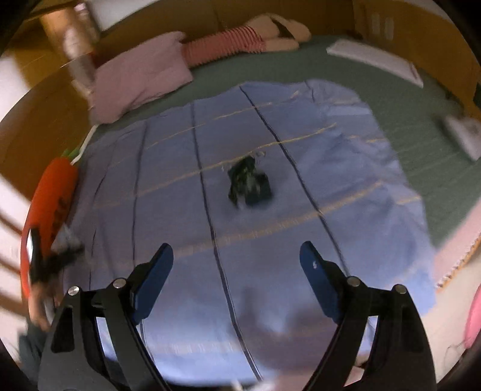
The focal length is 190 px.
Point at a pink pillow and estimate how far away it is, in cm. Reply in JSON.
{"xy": [141, 81], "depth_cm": 61.3}
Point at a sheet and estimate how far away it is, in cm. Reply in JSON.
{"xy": [346, 186], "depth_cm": 26.7}
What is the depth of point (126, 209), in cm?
35.5
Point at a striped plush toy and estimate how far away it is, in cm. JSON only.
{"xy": [240, 45], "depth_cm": 70.2}
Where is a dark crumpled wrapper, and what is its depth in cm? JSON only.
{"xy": [248, 183], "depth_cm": 26.3}
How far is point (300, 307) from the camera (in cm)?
19.6
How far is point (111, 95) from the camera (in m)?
0.610
